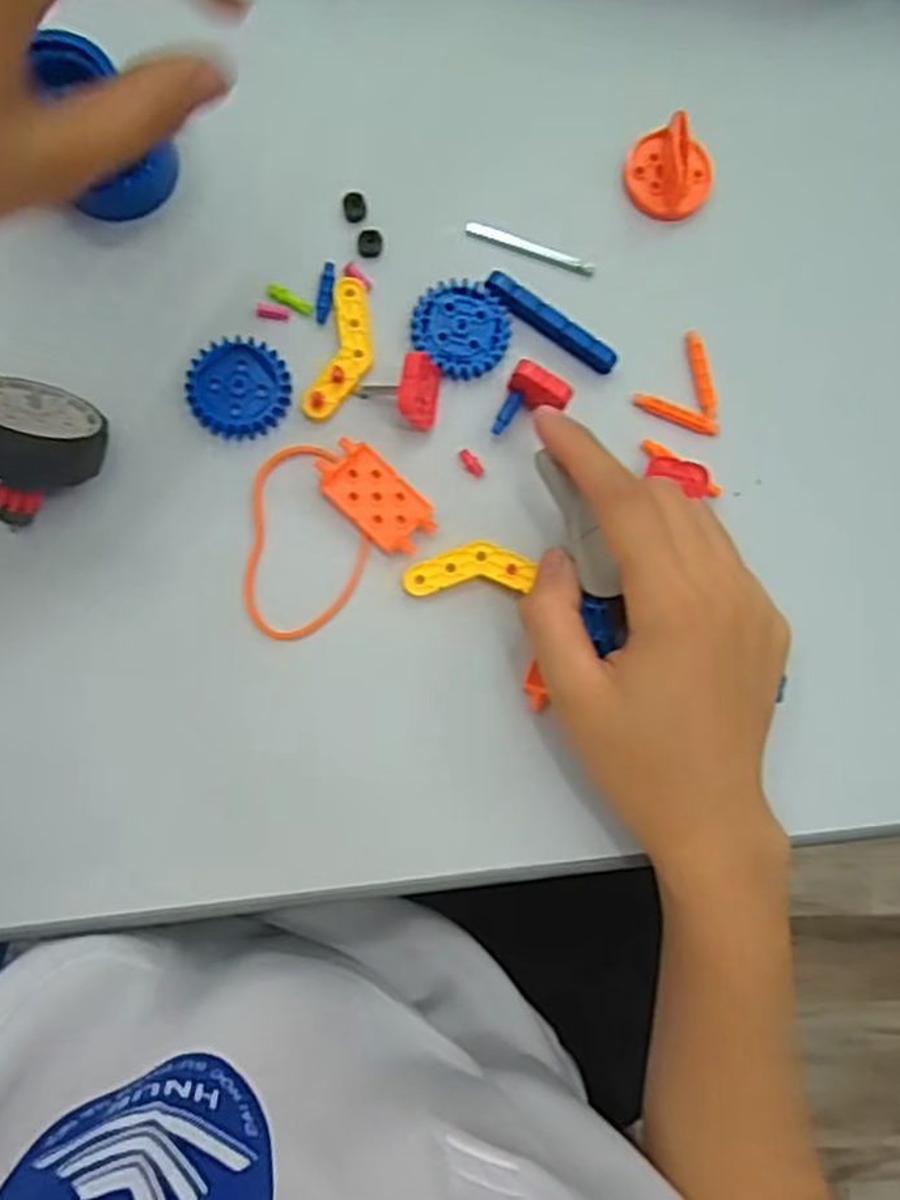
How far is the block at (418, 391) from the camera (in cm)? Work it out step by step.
Edges: (424, 352), (412, 429)
Physical size ≈ 3.0 cm
Apparent size = sqrt((424 - 412)^2 + (429 - 352)^2) = 78 px
Focal length ≈ 820 px
Distance = focal length * physical size / apparent size = 820 * 3.0 / 78 = 31.5 cm
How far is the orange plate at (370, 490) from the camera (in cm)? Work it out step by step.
Edges: (339, 442), (432, 531)
Physical size ≈ 5.0 cm
Apparent size = sqrt((432 - 339)^2 + (531 - 442)^2) = 129 px
Distance = focal length * physical size / apparent size = 820 * 5.0 / 129 = 31.8 cm
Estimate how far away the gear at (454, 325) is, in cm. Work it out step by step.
Edges: (409, 329), (512, 329)
Physical size ≈ 4.2 cm
Apparent size = 512 - 409 = 103 px
Distance = focal length * physical size / apparent size = 820 * 4.2 / 103 = 33.4 cm
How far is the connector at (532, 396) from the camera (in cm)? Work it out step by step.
Edges: (524, 359), (497, 436)
Physical size ≈ 3.2 cm
Apparent size = sqrt((524 - 497)^2 + (436 - 359)^2) = 82 px
Distance = focal length * physical size / apparent size = 820 * 3.2 / 82 = 32.0 cm
